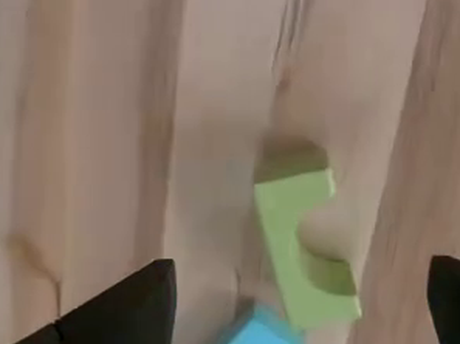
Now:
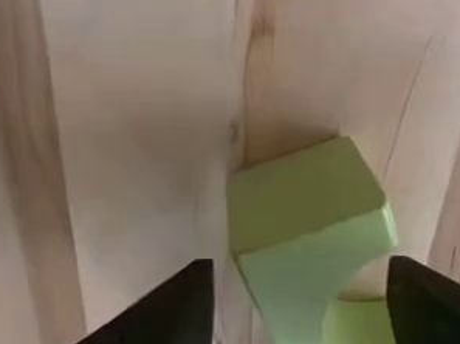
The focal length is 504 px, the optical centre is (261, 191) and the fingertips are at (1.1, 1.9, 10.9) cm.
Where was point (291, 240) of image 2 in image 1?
[283, 179]
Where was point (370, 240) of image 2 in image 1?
[321, 187]
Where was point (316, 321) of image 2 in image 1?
[291, 233]
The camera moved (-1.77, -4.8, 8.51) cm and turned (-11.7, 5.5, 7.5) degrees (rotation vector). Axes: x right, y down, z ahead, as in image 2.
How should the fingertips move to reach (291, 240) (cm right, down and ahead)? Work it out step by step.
Match in image 1: (283, 179)
Lens distortion: small
Corrected for the turn = (283, 179) rotated by (11.7, -5.5, -7.5) degrees = (226, 75)
Disparity in y = 75 - 240 = -165 px
Pixels from centre = 75 - 191 = -116 px
Depth = (focal length × move down - pixels from centre × move ahead) / disparity = (504 × (-4.8) - (-116) × 8.51) / (-165) = (-2419.2 - (-987.16)) / (-165) = -1432.04 / (-165) = 8.7 cm
Right of the camera = (x - centre x) × depth / focal length = (291 - 261) × 8.7 / 504 = 0.5 cm
Down from the camera = (y - centre y) × depth / focal length = (240 - 191) × 8.7 / 504 = 0.8 cm
Offset = (right, down, depth) - fingertips = (0.5, 0.8, 8.7) - (1.1, 1.9, 10.9) = (-0.6, -1.1, -2.2) cm
If I closed now, would that point be between the fingertips? maybe
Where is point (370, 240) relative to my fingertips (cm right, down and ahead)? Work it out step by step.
Match in image 1: (321, 187)
Lens distortion: small
Corrected for the turn = (321, 187) rotated by (11.7, -5.5, -7.5) degrees = (265, 78)
Disparity in y = 78 - 240 = -162 px
Pixels from centre = 78 - 191 = -113 px
Depth = (focal length × move down - pixels from centre × move ahead) / disparity = (504 × (-4.8) - (-113) × 8.51) / (-162) = (-2419.2 - (-961.63)) / (-162) = -1457.57 / (-162) = 9.0 cm
Right of the camera = (x - centre x) × depth / focal length = (370 - 261) × 9.0 / 504 = 1.9 cm
Down from the camera = (y - centre y) × depth / focal length = (240 - 191) × 9.0 / 504 = 0.9 cm
Offset = (right, down, depth) - fingertips = (1.9, 0.9, 9.0) - (1.1, 1.9, 10.9) = (0.8, -1.0, -1.9) cm
If I closed now, would that point be between the fingertips? maybe
